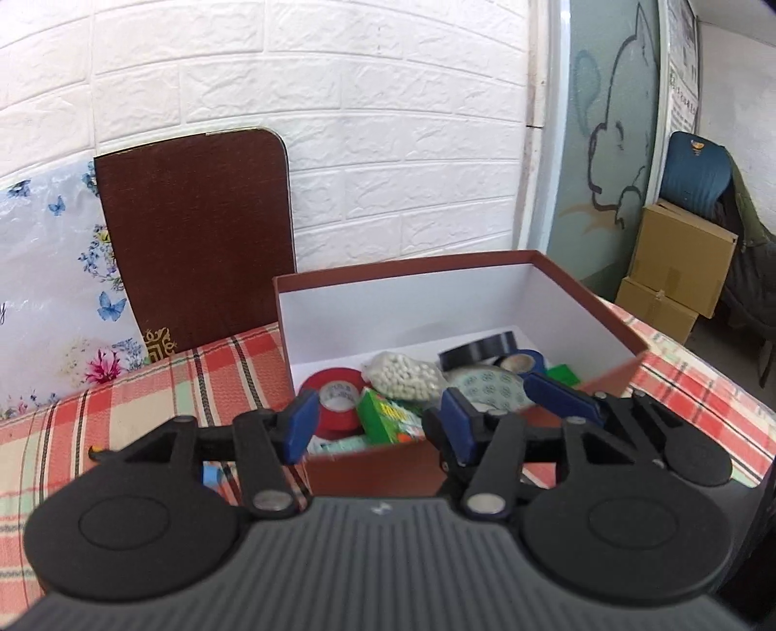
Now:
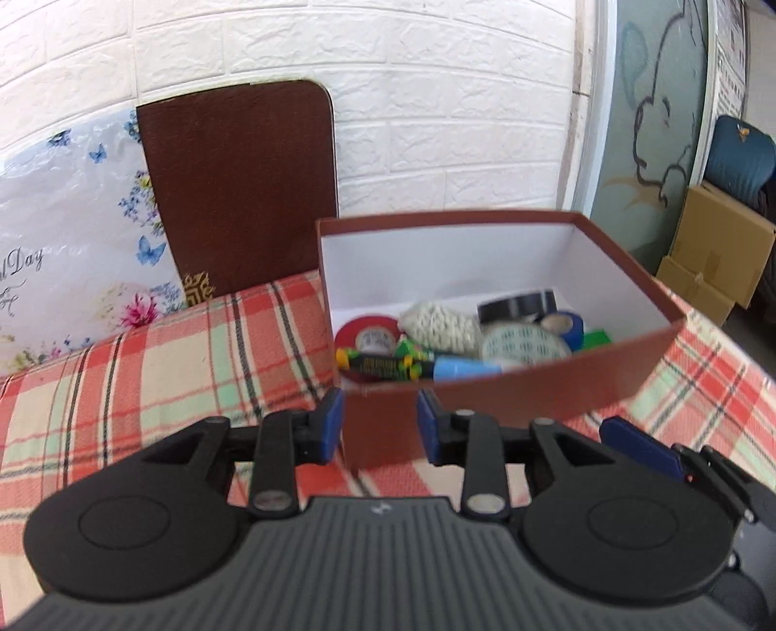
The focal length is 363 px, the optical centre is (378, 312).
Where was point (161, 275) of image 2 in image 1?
[122, 331]
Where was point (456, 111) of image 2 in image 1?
[411, 154]
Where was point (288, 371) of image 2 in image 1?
hidden
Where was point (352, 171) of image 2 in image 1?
[308, 220]
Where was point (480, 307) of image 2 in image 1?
[442, 354]
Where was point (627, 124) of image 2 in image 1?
[581, 153]
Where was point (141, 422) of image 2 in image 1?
hidden
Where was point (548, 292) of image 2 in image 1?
[508, 333]
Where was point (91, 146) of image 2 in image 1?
[50, 198]
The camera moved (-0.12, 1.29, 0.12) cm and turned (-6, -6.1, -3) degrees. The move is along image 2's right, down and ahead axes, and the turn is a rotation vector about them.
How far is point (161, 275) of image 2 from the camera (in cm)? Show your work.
Same point in image 1: (122, 331)
Lens distortion: too large to triangulate
Depth by eye ≈ 35.5 cm
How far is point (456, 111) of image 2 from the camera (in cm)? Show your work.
Same point in image 1: (411, 154)
Lens distortion: too large to triangulate
Depth by eye ≈ 44.2 cm
